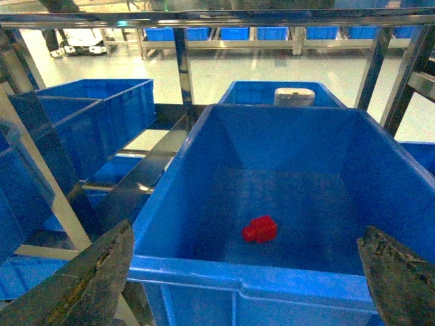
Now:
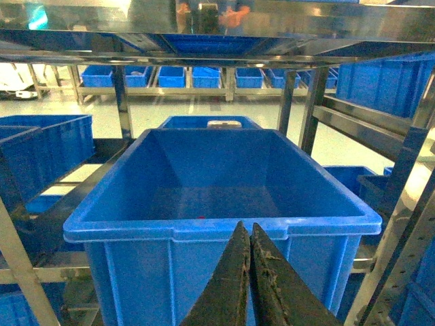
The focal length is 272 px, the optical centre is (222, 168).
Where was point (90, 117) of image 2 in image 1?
[151, 81]
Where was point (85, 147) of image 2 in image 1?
[147, 113]
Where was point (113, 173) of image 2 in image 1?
[172, 173]
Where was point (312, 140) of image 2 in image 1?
[401, 115]
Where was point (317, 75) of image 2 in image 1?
[424, 34]
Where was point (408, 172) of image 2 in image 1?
out of view
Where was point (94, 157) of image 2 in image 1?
[155, 123]
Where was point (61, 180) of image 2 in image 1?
[124, 147]
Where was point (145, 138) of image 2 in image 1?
[207, 117]
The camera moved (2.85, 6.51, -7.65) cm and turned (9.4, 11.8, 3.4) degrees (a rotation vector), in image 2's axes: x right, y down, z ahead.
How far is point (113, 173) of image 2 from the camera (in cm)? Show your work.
Same point in image 1: (172, 173)
Lens distortion: small
Without the rotation = (172, 173) rotated by (-9.4, -11.8, -3.4) degrees = (111, 225)
Parallax in y = 225 - 173 = 52 px
Pixels from centre = 225 - 168 = 57 px
Depth = (focal length · move down - pixels from centre · move ahead) / parallax = (272 · 6.51 - 57 · (-7.65)) / 52 = (1770.72 - (-436.05)) / 52 = 2206.77 / 52 = 42.4 cm
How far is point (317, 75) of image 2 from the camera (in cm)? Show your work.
Same point in image 1: (424, 34)
Lens distortion: small
Without the rotation = (424, 34) rotated by (-9.4, -11.8, -3.4) degrees = (333, 89)
Parallax in x = 333 - 317 = 16 px
Pixels from centre = 333 - 222 = 111 px
Depth = (focal length · move right - pixels from centre · move ahead) / parallax = (272 · 2.85 - 111 · (-7.65)) / 16 = (775.2 - (-849.15)) / 16 = 1624.35 / 16 = 101.5 cm
